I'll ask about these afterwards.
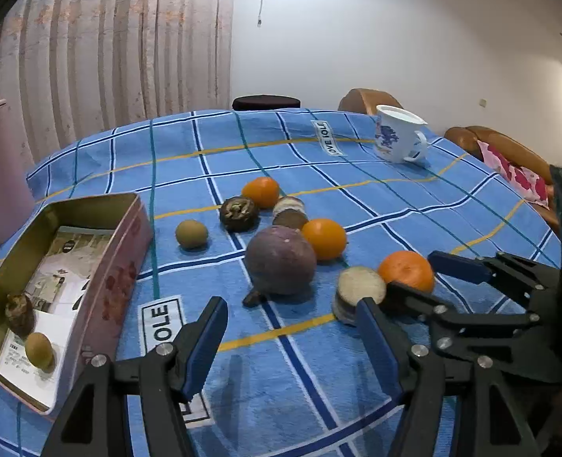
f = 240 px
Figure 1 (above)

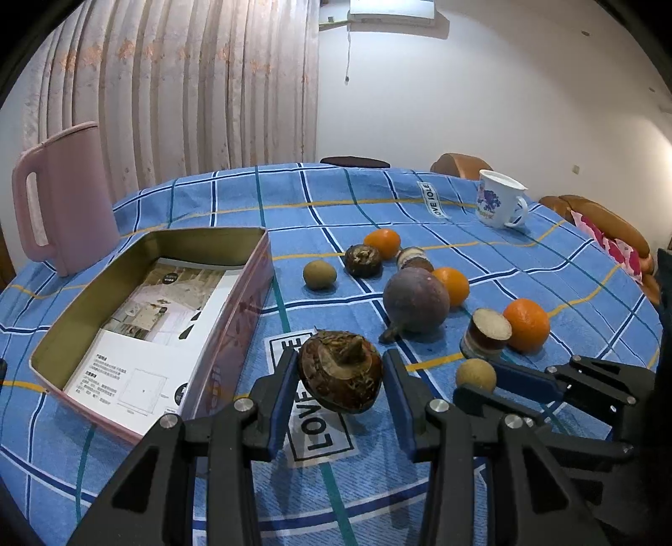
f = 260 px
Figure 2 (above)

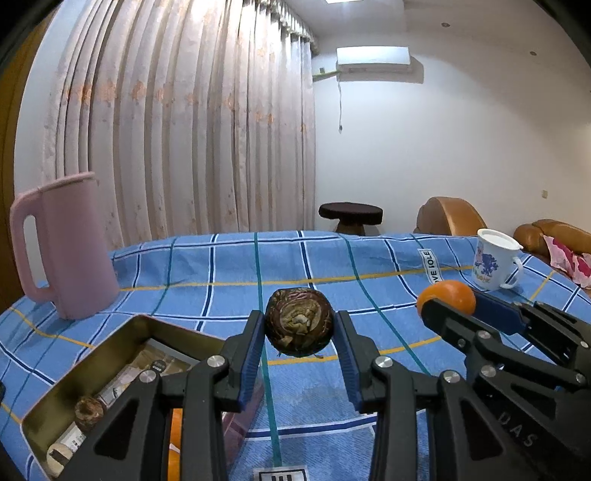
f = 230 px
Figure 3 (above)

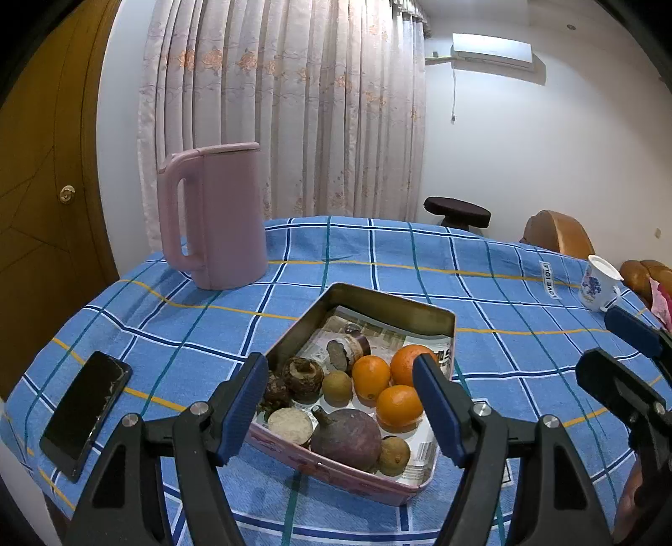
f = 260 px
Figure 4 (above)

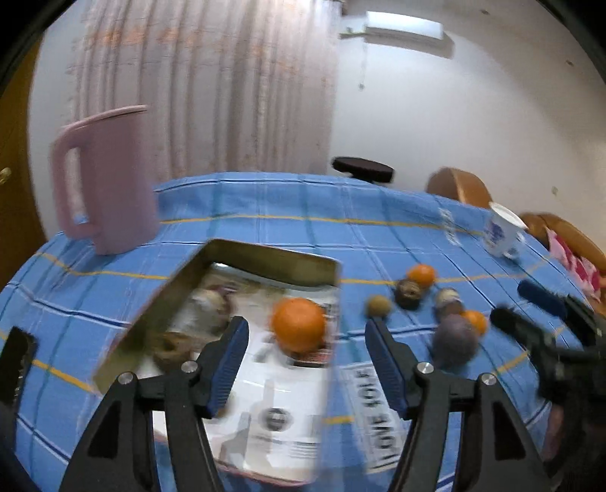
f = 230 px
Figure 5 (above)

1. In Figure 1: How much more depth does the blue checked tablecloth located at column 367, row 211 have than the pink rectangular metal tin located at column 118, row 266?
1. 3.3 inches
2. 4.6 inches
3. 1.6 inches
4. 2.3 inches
2.
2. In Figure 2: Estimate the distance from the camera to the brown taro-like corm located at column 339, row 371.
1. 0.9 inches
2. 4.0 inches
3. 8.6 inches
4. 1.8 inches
2.
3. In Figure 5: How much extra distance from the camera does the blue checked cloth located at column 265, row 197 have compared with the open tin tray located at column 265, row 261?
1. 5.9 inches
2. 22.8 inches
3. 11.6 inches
1.
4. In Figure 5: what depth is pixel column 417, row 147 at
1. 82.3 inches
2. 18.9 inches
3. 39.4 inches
1.
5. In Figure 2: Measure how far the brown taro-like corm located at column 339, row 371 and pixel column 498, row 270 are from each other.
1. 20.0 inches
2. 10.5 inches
2.
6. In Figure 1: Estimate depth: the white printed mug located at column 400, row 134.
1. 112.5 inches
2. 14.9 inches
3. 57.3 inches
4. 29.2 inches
2.
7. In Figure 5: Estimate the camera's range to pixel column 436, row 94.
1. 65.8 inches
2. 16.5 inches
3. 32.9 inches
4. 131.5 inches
1.
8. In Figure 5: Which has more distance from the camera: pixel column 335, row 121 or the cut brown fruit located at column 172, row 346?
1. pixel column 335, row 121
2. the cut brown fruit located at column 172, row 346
1.
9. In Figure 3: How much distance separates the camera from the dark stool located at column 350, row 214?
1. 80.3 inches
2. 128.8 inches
1.
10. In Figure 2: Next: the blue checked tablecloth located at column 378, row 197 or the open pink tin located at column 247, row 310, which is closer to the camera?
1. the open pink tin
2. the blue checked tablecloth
1.
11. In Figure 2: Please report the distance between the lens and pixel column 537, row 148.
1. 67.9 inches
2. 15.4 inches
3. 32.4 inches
1.
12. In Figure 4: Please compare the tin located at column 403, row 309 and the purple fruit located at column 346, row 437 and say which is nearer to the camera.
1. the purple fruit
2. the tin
1.
